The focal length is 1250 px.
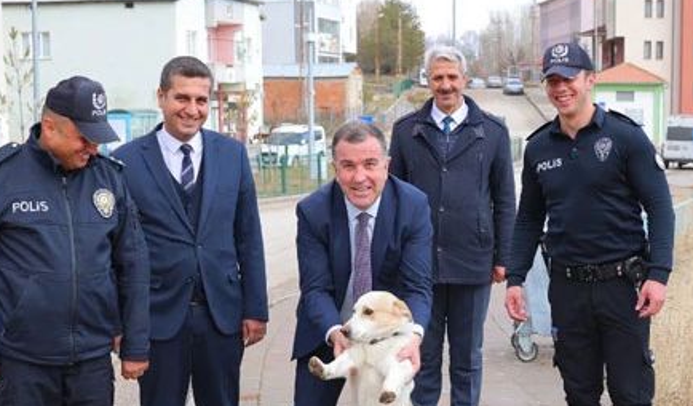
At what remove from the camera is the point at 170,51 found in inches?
2195

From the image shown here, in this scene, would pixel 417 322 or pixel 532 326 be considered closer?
pixel 417 322

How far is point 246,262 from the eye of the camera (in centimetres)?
548

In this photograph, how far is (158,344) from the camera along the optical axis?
528cm

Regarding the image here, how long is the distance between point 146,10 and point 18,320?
53.3 m

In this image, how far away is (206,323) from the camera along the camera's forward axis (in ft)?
17.5

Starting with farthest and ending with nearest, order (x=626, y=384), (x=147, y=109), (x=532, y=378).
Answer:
(x=147, y=109)
(x=532, y=378)
(x=626, y=384)

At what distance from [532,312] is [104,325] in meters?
5.75

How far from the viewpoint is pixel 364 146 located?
5042 mm

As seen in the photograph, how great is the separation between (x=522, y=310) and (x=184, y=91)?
2.14 meters

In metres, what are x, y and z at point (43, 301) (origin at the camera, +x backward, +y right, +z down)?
(-4.79, -1.17, 0.38)

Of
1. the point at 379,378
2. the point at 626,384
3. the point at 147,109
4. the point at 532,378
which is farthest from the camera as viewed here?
the point at 147,109

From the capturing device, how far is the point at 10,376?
4846mm

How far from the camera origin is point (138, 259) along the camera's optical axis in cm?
505

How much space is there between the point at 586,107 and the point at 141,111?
1990 inches

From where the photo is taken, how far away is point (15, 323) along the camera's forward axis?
4782 mm

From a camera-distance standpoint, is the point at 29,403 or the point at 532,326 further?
the point at 532,326

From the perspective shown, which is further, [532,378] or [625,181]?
[532,378]

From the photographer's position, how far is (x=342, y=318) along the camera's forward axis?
5252 millimetres

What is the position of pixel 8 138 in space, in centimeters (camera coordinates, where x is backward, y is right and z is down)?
(-4958, -1350, -259)

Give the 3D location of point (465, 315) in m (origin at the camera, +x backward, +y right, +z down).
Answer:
(-6.90, 0.66, 0.62)

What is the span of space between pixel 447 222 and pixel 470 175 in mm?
291

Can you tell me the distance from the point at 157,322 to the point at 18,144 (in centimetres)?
94
